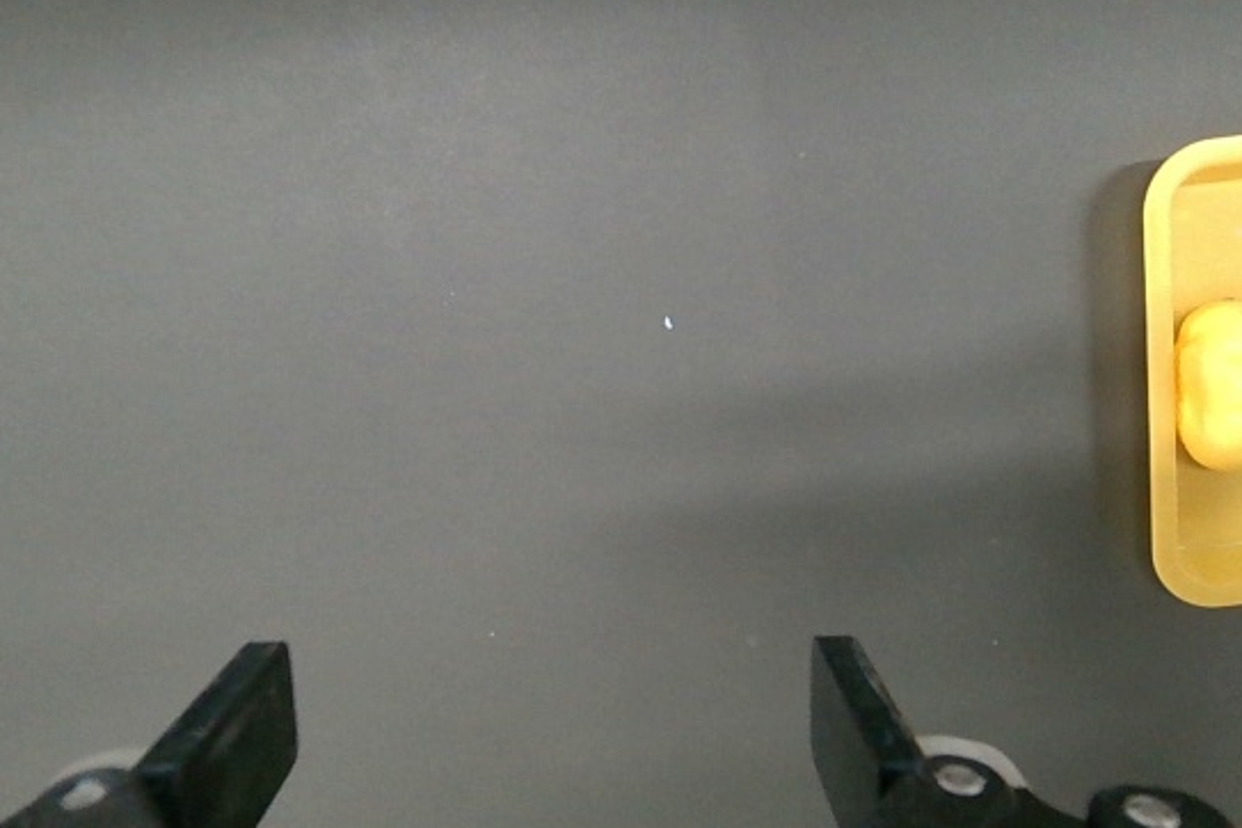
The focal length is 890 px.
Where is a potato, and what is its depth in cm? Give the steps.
Location: (1236, 385)
Opposite edges: (1239, 300), (1239, 470)
Size in pixels = 470 - 300 = 170 px
Real size ~ 9.1 cm
Distance = focal length * real size / size in pixels = 890 * 9.1 / 170 = 47.6 cm
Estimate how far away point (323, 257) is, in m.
0.514
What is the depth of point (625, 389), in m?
0.523
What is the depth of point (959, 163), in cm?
49.9
